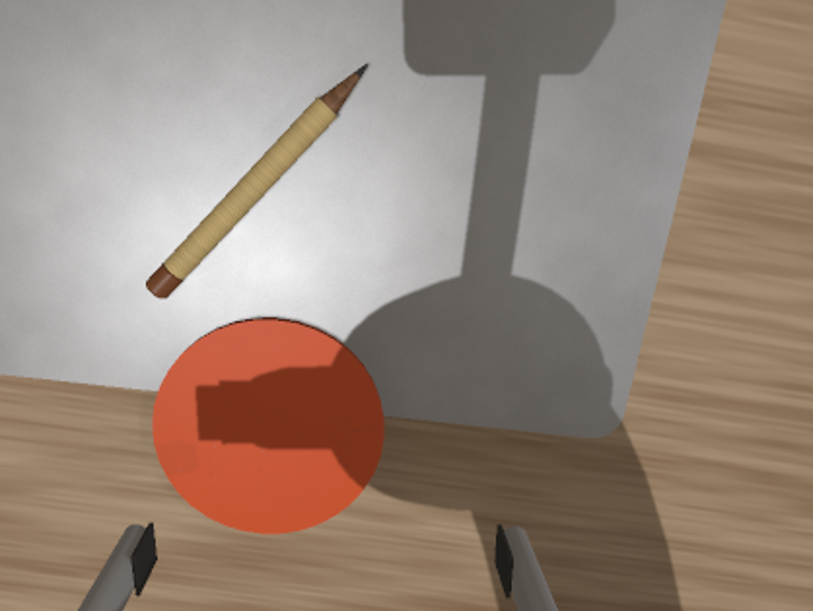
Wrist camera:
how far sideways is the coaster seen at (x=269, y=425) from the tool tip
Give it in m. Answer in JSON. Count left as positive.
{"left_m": 0.027}

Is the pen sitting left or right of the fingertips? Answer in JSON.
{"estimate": "left"}

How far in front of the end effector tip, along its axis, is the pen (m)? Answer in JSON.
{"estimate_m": 0.076}

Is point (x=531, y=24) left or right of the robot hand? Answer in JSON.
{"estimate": "right"}

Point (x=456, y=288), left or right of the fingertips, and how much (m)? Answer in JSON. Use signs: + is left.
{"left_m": -0.048}

